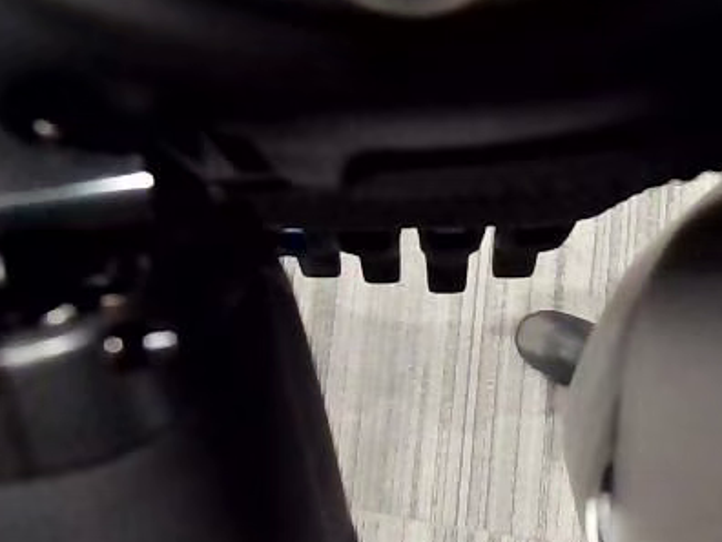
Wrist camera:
### What is the distance between the camera and the spot at (134,115)? Reply in plain English.
The spot at (134,115) lies at roughly 2.0 inches from the camera.

### What's the length of the vector from the spot at (540,316) to the spot at (498,338)? Reply in plain English.
Taking depth into account, the spot at (540,316) and the spot at (498,338) are 2.2 inches apart.

### If I'm looking through this camera, how far away is the spot at (498,338)? Reply in plain English.
Measured from the camera, the spot at (498,338) is 24.0 inches away.

